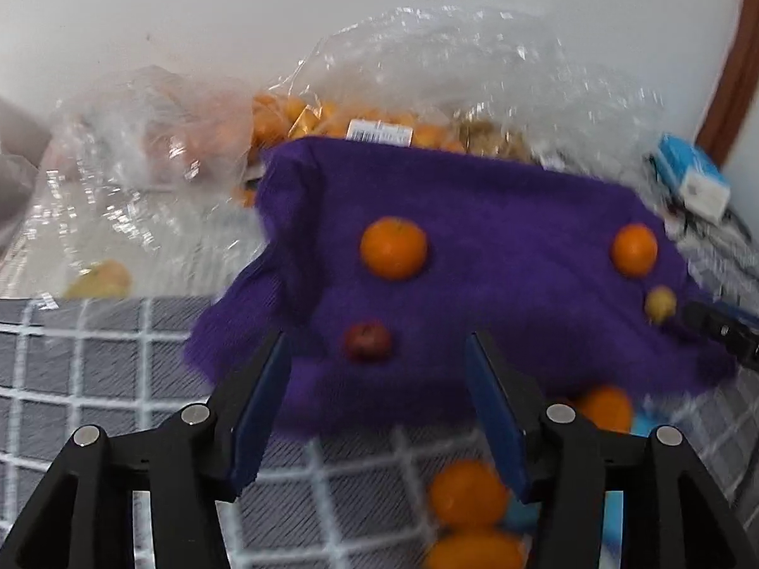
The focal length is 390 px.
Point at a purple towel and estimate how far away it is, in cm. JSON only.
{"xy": [518, 263], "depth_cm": 27.6}
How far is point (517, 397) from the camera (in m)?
0.082
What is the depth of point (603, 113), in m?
0.393
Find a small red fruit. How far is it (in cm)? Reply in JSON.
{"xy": [368, 341], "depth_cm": 18.8}
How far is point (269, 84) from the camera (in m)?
0.390
